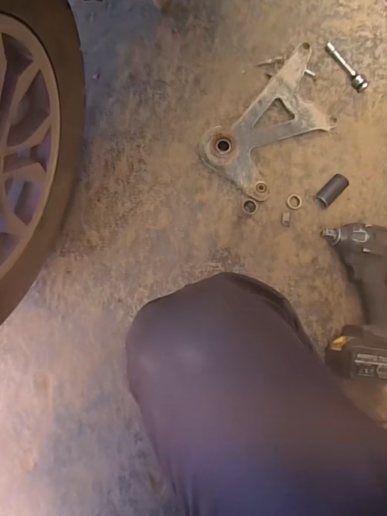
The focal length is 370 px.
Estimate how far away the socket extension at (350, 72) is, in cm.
66.6
